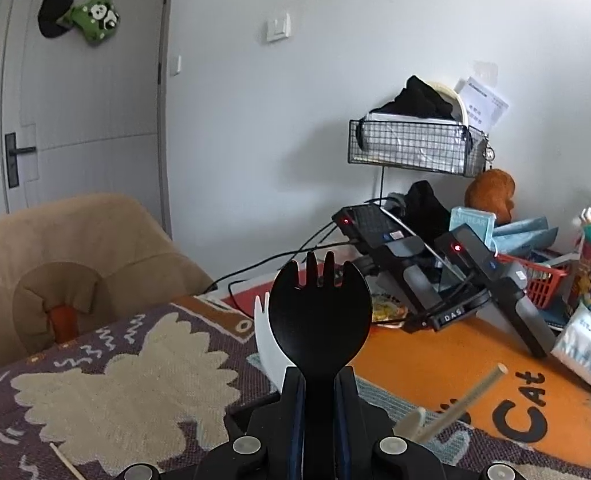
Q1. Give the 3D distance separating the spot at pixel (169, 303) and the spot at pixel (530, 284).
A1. Best guess: 602 millimeters.

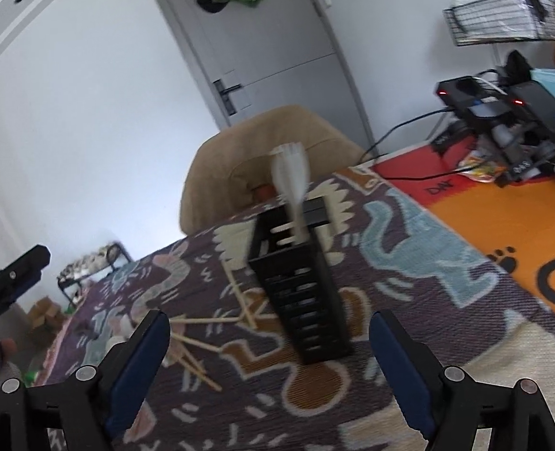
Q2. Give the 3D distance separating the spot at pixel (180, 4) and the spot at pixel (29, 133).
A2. Best guess: 1364 millimeters.

